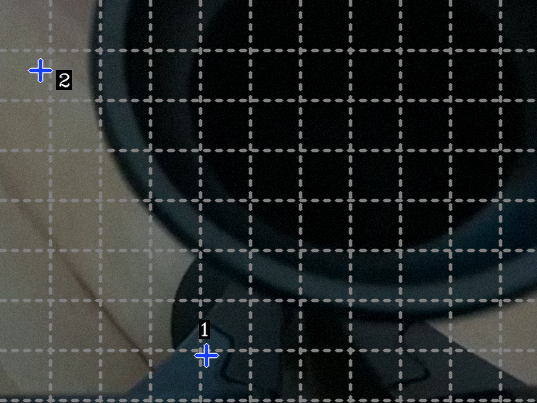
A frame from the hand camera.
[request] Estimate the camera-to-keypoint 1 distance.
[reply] About 2.6 inches
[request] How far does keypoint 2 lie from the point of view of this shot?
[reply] About 8.8 inches
